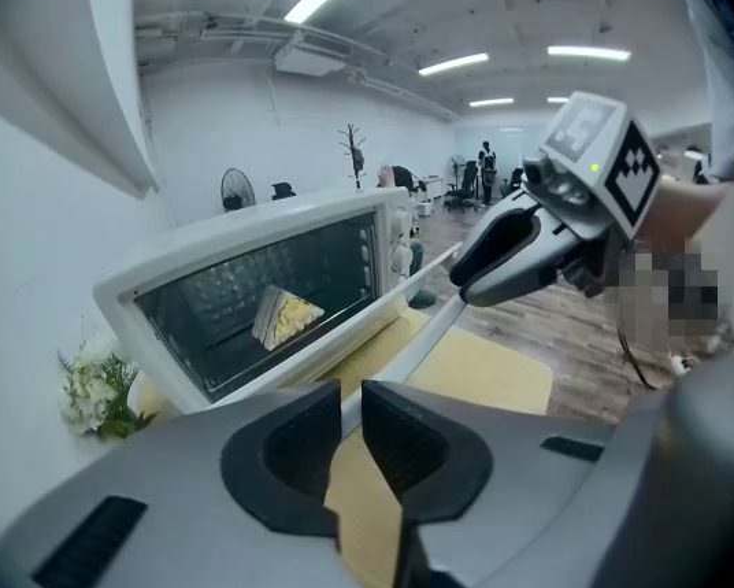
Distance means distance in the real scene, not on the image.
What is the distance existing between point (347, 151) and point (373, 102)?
1344 mm

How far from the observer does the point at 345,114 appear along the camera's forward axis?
9.311ft

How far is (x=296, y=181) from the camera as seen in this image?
8.817 ft

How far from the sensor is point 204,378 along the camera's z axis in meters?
0.216

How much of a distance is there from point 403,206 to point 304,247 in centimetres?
23.5

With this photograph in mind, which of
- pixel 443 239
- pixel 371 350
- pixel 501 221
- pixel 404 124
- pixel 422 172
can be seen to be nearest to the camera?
pixel 501 221

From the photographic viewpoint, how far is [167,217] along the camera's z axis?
1647 millimetres

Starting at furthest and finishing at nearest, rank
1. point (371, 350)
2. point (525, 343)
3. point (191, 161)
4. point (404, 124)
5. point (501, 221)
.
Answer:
point (404, 124), point (191, 161), point (525, 343), point (371, 350), point (501, 221)

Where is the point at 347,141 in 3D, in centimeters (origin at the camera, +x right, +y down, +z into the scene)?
(-29.7, -262.4, 303.3)

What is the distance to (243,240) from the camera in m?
0.165

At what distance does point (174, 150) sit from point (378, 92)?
3811 millimetres

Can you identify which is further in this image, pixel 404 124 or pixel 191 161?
pixel 404 124

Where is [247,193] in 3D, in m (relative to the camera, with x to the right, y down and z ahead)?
(-1.489, -1.257, 2.163)

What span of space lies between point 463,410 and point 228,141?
3.200m

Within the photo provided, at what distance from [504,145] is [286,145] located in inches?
214.91

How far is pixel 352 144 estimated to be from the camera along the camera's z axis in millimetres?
2328

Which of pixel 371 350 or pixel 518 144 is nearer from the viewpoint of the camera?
pixel 371 350

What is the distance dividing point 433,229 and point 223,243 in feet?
12.173

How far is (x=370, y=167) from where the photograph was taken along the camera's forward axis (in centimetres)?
352.1

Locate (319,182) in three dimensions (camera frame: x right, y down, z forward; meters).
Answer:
(-0.724, -1.757, 2.938)

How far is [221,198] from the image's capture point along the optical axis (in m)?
2.062

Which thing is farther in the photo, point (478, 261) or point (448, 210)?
point (448, 210)

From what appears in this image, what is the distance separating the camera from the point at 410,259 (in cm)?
37.3
